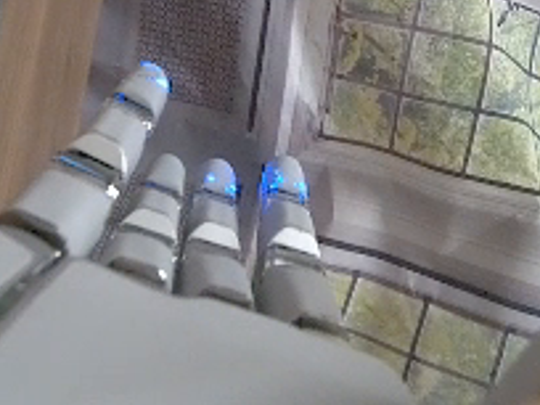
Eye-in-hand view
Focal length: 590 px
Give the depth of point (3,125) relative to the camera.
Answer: 348 mm
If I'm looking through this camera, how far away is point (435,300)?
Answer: 557 mm
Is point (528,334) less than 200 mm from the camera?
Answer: nope
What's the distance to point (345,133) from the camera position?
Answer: 568 mm
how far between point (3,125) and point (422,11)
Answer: 352 mm
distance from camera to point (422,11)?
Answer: 508 mm
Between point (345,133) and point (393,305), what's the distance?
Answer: 160 mm
